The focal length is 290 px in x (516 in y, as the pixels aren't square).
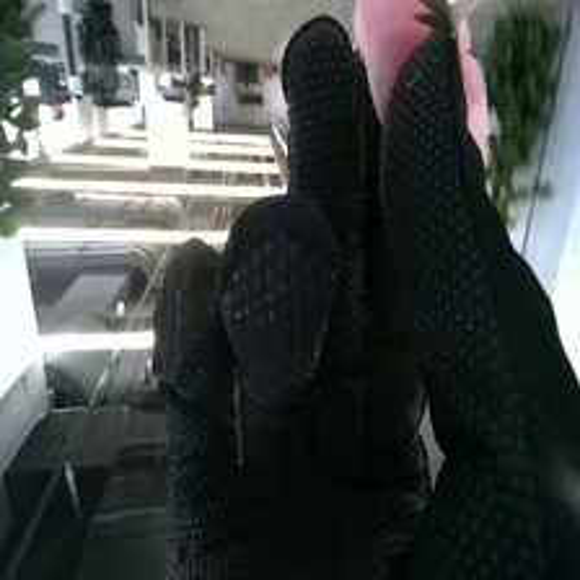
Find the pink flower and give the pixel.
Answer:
(387, 37)

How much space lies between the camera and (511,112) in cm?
153.8
